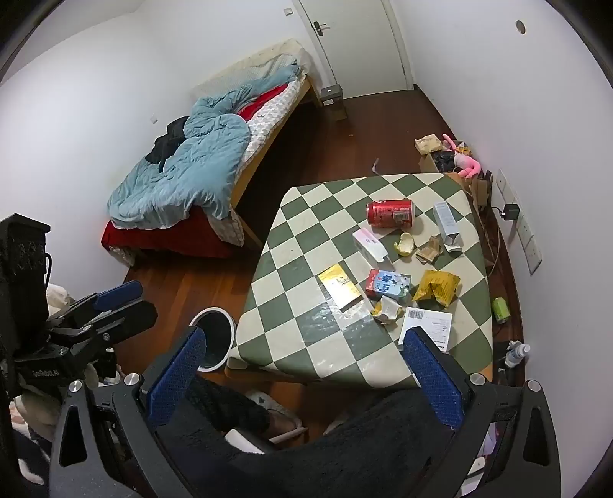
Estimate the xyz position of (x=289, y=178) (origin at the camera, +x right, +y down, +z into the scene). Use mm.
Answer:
(-115, -594, 1642)

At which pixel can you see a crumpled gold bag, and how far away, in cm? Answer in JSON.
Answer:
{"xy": [437, 287], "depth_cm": 38.6}

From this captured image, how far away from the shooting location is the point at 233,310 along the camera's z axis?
3.839 ft

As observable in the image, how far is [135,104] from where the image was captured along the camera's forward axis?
164.6 cm

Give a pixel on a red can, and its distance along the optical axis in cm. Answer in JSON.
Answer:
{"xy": [390, 213], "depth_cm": 51.0}

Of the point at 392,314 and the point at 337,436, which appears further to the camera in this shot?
the point at 392,314

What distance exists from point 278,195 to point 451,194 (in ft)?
3.986

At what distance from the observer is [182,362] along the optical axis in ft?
0.286

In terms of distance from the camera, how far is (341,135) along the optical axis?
1769 mm

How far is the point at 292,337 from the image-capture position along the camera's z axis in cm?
49.4

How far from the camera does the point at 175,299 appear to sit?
1400 millimetres

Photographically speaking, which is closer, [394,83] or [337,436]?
[337,436]

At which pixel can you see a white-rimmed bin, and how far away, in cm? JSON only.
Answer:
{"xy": [215, 337], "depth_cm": 92.3}

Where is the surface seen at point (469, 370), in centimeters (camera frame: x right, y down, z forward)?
(29.7, 19.9, 31.9)

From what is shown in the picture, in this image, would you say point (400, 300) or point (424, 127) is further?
point (424, 127)

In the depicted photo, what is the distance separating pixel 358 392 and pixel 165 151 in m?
1.978

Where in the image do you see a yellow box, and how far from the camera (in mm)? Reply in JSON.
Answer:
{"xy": [341, 287], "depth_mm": 508}

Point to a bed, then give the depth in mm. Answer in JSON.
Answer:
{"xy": [199, 161], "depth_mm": 1095}

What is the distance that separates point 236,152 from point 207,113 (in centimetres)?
103.6

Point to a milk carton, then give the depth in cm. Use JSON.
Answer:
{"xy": [387, 284], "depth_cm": 44.7}

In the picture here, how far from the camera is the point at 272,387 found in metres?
0.876

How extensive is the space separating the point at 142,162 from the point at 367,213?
227.6 cm

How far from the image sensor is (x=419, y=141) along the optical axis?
1024 millimetres
